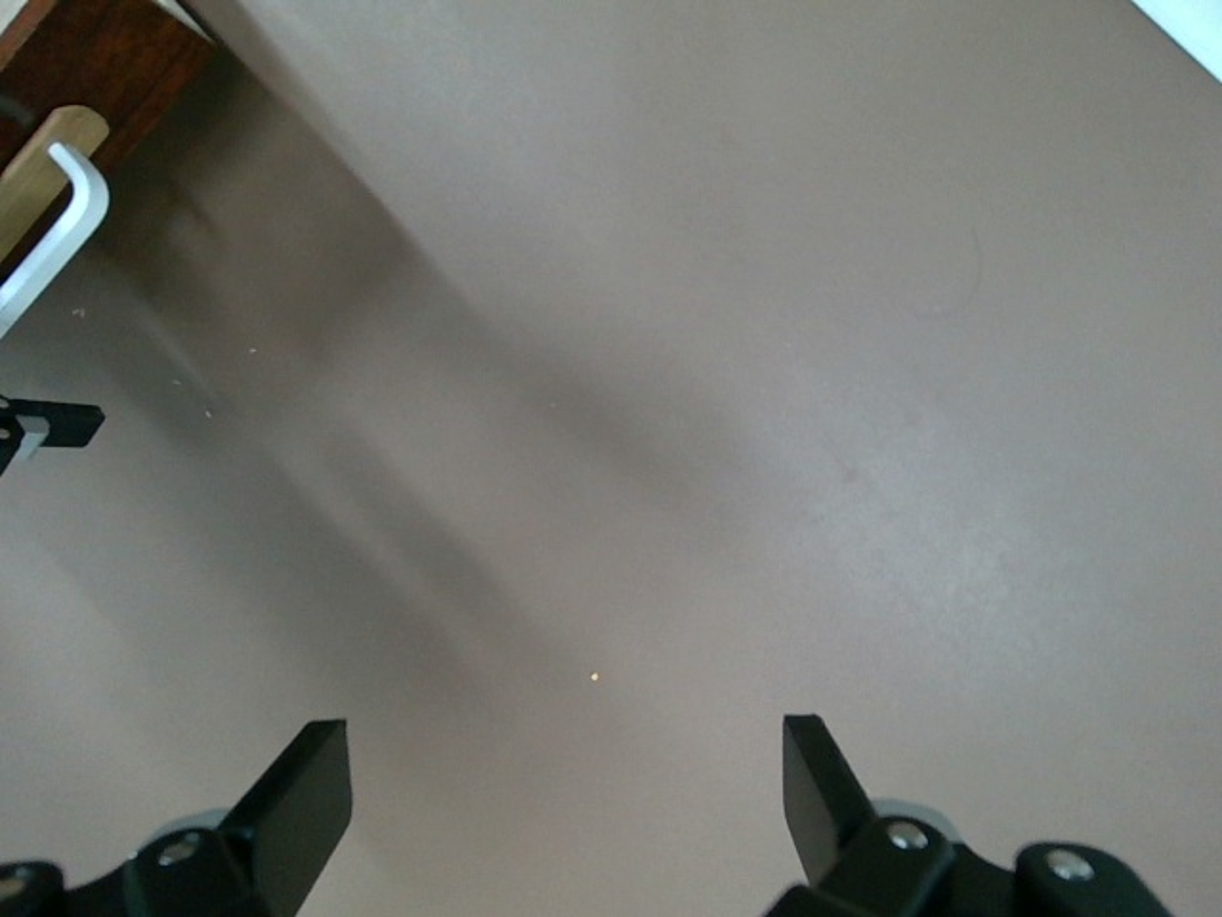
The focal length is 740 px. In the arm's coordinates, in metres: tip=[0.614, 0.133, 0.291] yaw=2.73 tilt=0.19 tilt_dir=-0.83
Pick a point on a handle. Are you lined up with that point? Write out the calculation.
Handle: at (83, 214)
Spot straight below the gripper: (678, 540)
Gap right in the image ≈ -0.255 m
Gap up in the image ≈ 0.168 m
Image right, in the arm's axes = (cos(yaw), sin(yaw)) = (cos(2.73), sin(2.73)) = (-0.916, 0.400)
Image up, in the arm's axes = (-sin(yaw), cos(yaw)) = (-0.400, -0.916)
Move = gap right × image right + gap up × image up = -0.255 × (-0.916, 0.400) + 0.168 × (-0.400, -0.916) = (0.166, -0.256) m
Target = tip + move = (0.614, 0.133) + (0.166, -0.256) = (0.780, -0.123) m
Distance to move = √(0.166² + (-0.256)²) = 0.305 m
Lined up (within 0.02 m)? 0.305 ≥ 0.02, so no
